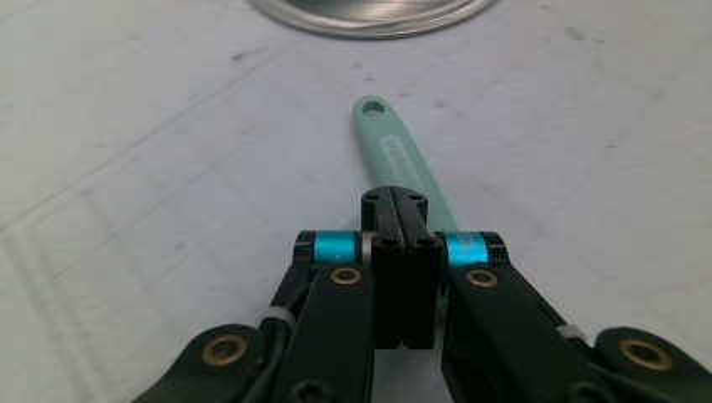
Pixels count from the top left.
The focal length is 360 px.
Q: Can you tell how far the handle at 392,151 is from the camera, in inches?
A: 4.9 inches
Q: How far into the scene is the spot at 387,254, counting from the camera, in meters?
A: 0.073 meters
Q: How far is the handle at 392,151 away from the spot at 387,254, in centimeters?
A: 5.8 centimeters
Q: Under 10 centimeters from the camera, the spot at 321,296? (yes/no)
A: yes
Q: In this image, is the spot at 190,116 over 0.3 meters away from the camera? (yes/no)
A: no
